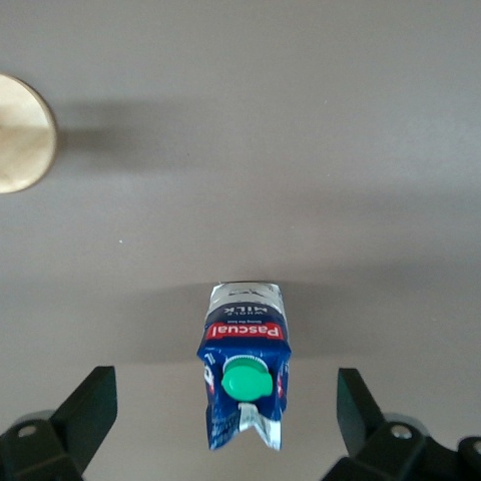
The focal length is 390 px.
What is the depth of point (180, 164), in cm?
42.9
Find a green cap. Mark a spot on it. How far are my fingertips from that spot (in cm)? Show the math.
Where the fingertips would meet: at (226, 391), depth: about 16.4 cm
Green cap: at (246, 381), depth: about 26.5 cm
Forward = object depth - fingertip depth = 26.5 - 16.4 = 10.1 cm
Right of the fingertips: about 0.7 cm
Down from the fingertips: about 3.1 cm
Straight-line distance = sqrt(forward^2 + right^2 + down^2) = sqrt(10.1^2 + 0.7^2 + 3.1^2) = 10.6 cm
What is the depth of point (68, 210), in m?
0.436
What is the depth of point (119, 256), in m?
0.446
